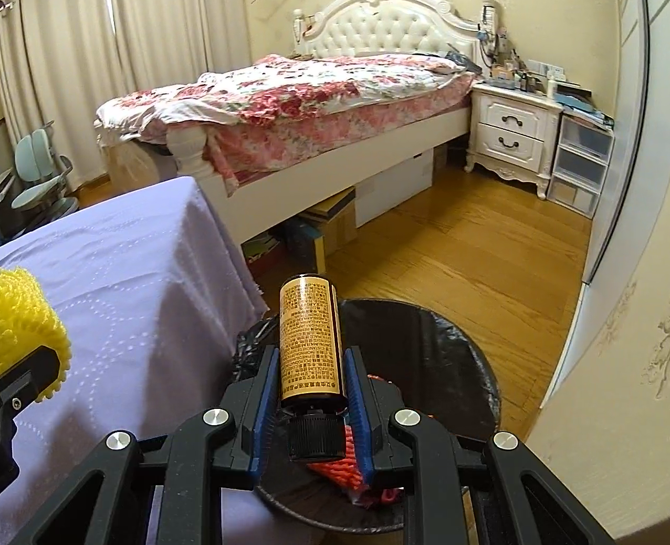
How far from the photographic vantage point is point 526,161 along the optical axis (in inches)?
59.03

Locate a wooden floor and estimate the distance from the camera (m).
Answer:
(460, 253), 1.216 m

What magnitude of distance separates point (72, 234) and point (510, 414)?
991mm

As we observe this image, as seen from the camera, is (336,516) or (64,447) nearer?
(64,447)

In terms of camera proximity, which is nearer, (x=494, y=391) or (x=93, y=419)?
(x=93, y=419)

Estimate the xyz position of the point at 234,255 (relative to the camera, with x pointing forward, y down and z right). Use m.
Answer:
(0.511, -0.029, -0.164)

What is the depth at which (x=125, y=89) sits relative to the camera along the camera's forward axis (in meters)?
2.07

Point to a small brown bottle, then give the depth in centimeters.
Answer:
[310, 342], 11.0 centimeters

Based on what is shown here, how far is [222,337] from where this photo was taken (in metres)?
0.35

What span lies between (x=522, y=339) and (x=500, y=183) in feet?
3.83

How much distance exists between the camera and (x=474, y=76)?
150.9 cm

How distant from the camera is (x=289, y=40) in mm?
2655

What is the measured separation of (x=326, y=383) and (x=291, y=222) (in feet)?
3.46

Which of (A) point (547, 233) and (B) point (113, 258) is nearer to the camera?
(B) point (113, 258)

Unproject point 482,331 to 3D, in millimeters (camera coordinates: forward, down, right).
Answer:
(919, 179, 457)

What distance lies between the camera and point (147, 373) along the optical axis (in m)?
0.17

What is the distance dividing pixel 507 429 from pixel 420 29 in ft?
7.80

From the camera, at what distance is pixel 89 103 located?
1877mm

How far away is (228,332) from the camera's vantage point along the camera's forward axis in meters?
0.40
